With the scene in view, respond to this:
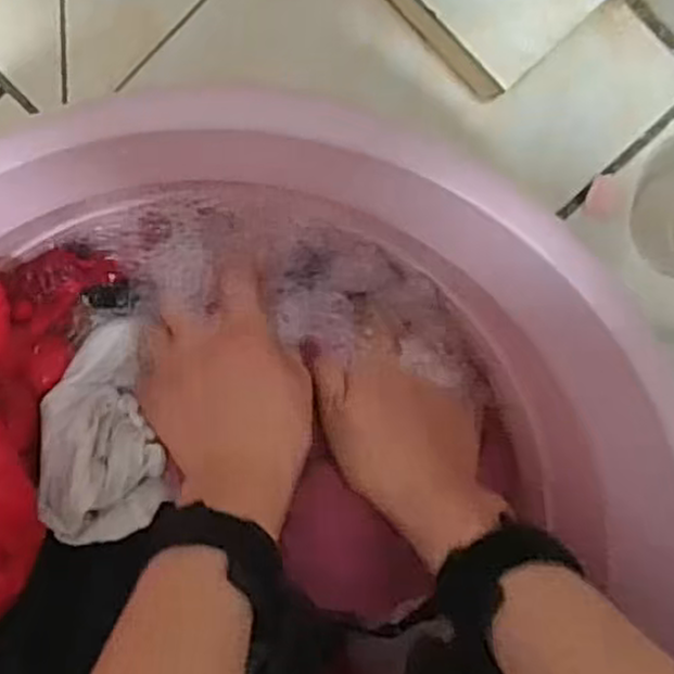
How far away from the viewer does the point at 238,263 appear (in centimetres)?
44.1

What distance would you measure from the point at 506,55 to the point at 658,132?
0.398 feet

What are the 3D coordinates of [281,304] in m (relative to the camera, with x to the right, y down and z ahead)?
(-0.032, -0.019, 0.449)

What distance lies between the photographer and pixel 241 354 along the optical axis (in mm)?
431

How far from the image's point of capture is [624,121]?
0.553 meters

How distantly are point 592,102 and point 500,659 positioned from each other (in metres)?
0.344

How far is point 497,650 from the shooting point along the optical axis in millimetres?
367

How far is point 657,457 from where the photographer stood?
399 millimetres

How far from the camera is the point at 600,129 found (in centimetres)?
55.2

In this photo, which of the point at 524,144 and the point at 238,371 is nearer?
the point at 238,371

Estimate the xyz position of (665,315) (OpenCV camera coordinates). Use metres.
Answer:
(0.201, -0.016, 0.576)

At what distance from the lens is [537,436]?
1.562 ft

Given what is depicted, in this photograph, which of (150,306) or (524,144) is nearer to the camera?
(150,306)

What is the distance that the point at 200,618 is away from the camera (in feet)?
1.022

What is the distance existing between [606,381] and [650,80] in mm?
246

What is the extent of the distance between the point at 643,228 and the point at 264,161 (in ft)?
0.934

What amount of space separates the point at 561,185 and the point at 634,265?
0.227 ft

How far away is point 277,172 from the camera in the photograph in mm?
395

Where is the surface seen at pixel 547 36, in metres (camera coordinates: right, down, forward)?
(0.117, -0.175, 0.498)

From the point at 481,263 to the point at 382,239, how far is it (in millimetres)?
76
